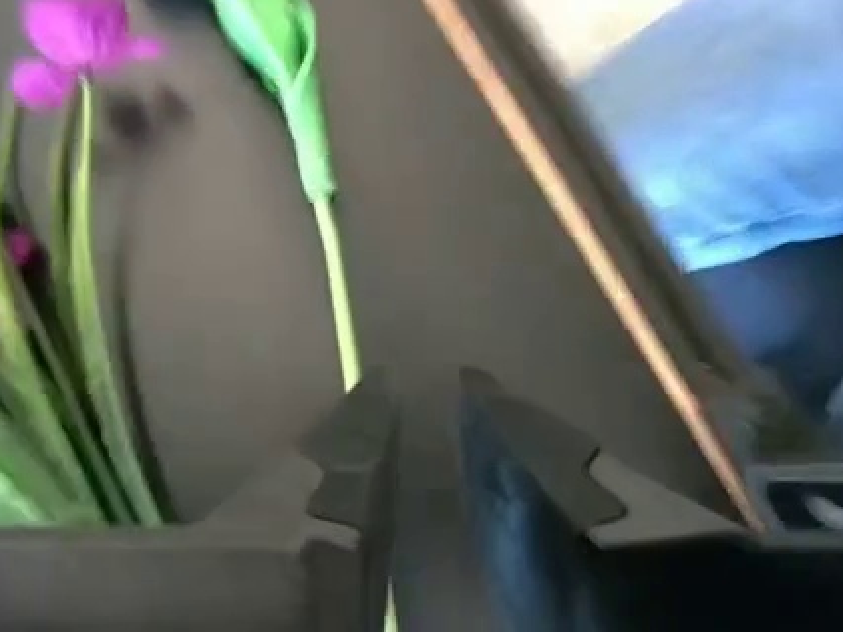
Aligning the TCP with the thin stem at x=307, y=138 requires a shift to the left.
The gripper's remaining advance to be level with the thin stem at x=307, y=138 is 9 centimetres.
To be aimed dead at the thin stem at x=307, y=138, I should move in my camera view up.
